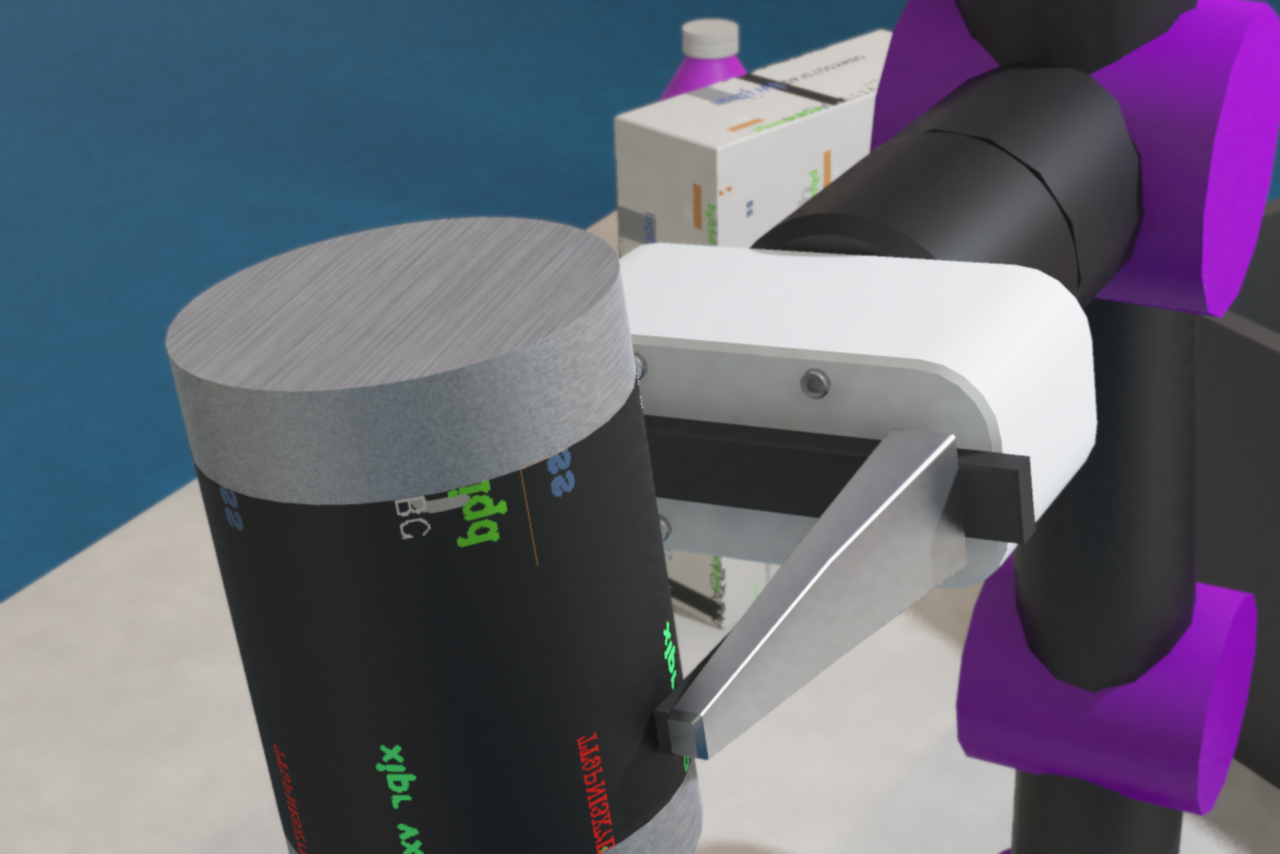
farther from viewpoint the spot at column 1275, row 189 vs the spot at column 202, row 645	the spot at column 1275, row 189
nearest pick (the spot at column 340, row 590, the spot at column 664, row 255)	the spot at column 340, row 590
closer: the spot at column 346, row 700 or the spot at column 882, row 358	the spot at column 346, row 700
